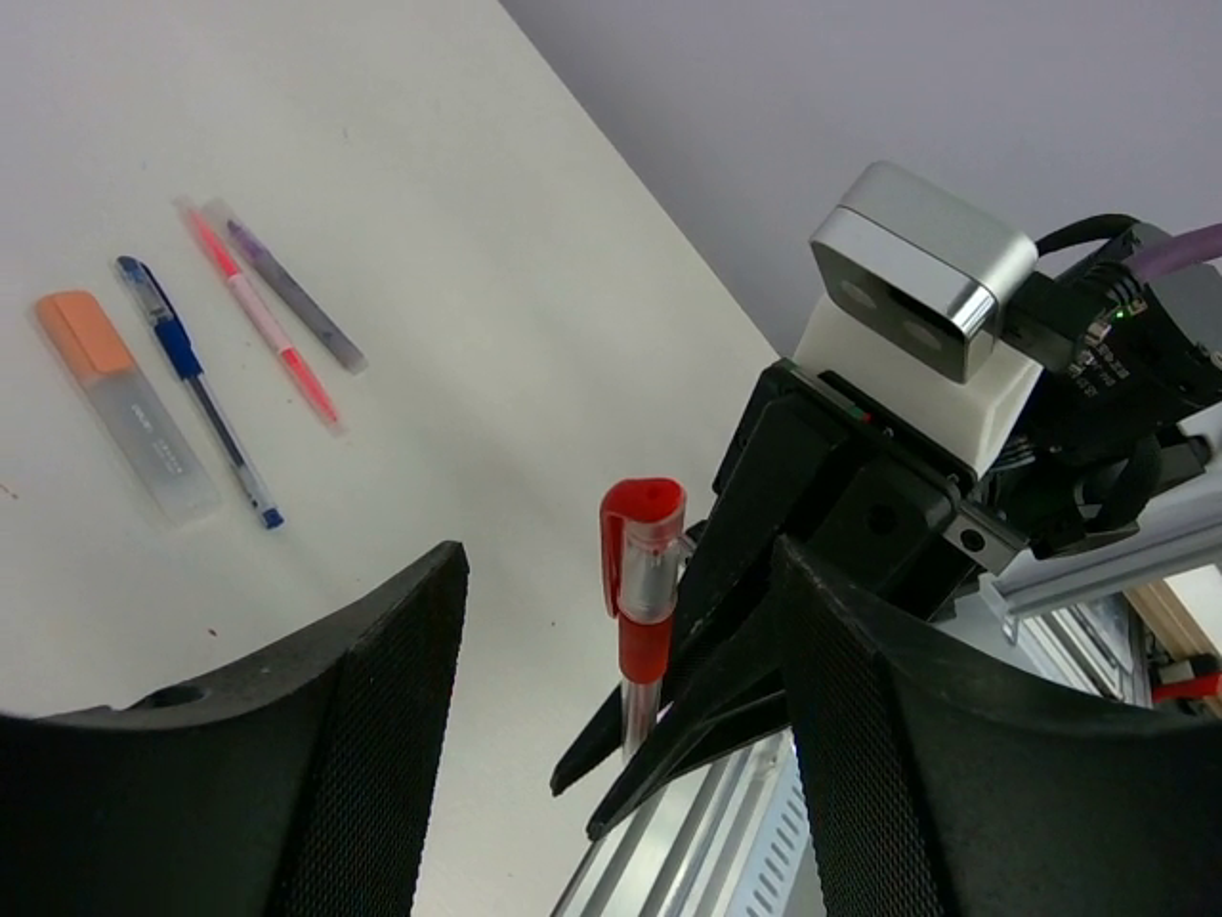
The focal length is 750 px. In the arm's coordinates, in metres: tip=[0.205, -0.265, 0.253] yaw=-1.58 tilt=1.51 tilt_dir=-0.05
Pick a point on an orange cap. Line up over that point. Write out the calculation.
Orange cap: at (73, 319)
Where the gripper would land: (263, 779)
Error right in the image: about -0.133 m
Error up in the image: about 0.167 m
Image right, in the arm's axes = (cos(yaw), sin(yaw)) = (cos(-1.58), sin(-1.58)) = (-0.009, -1.000)
Image up, in the arm's axes = (-sin(yaw), cos(yaw)) = (1.000, -0.009)
Move = error right * image right + error up * image up = -0.133 * (-0.009, -1.000) + 0.167 * (1.000, -0.009) = (0.168, 0.131) m
Goal = tip + move = (0.205, -0.265) + (0.168, 0.131) = (0.373, -0.134) m
Length of the move = sqrt(0.168^2 + 0.131^2) = 0.213 m
Lined up before the move (within 0.02 m)? 0.213 >= 0.02, so no
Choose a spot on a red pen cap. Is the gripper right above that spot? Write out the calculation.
Red pen cap: at (642, 511)
Where the gripper would land: (263, 779)
Error right in the image: about -0.018 m (measured parallel to the ground, though from here the point appears right of the landing spot)
Error up in the image: about -0.012 m (measured parallel to the ground, though from here the point appears above the landing spot)
Image right, in the arm's axes = (cos(yaw), sin(yaw)) = (cos(-1.58), sin(-1.58)) = (-0.009, -1.000)
Image up, in the arm's axes = (-sin(yaw), cos(yaw)) = (1.000, -0.009)
Move = error right * image right + error up * image up = -0.018 * (-0.009, -1.000) + (-0.012) * (1.000, -0.009) = (-0.012, 0.018) m
Goal = tip + move = (0.205, -0.265) + (-0.012, 0.018) = (0.193, -0.247) m
Length of the move = sqrt((-0.012)^2 + 0.018^2) = 0.022 m
Lined up (within 0.02 m)? 0.022 >= 0.02, so no
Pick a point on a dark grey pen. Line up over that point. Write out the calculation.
Dark grey pen: at (270, 268)
Where the gripper would land: (263, 779)
Error right in the image: about -0.069 m
Error up in the image: about 0.252 m
Image right, in the arm's axes = (cos(yaw), sin(yaw)) = (cos(-1.58), sin(-1.58)) = (-0.009, -1.000)
Image up, in the arm's axes = (-sin(yaw), cos(yaw)) = (1.000, -0.009)
Move = error right * image right + error up * image up = -0.069 * (-0.009, -1.000) + 0.252 * (1.000, -0.009) = (0.253, 0.067) m
Goal = tip + move = (0.205, -0.265) + (0.253, 0.067) = (0.458, -0.198) m
Length of the move = sqrt(0.253^2 + 0.067^2) = 0.262 m
Lined up before the move (within 0.02 m)? 0.262 >= 0.02, so no
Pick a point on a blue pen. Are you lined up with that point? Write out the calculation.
Blue pen: at (159, 310)
Where the gripper would land: (263, 779)
Error right in the image: about -0.107 m
Error up in the image: about 0.197 m
Image right, in the arm's axes = (cos(yaw), sin(yaw)) = (cos(-1.58), sin(-1.58)) = (-0.009, -1.000)
Image up, in the arm's axes = (-sin(yaw), cos(yaw)) = (1.000, -0.009)
Move = error right * image right + error up * image up = -0.107 * (-0.009, -1.000) + 0.197 * (1.000, -0.009) = (0.198, 0.105) m
Goal = tip + move = (0.205, -0.265) + (0.198, 0.105) = (0.403, -0.160) m
Length of the move = sqrt(0.198^2 + 0.105^2) = 0.224 m
Lined up (within 0.02 m)? 0.224 >= 0.02, so no
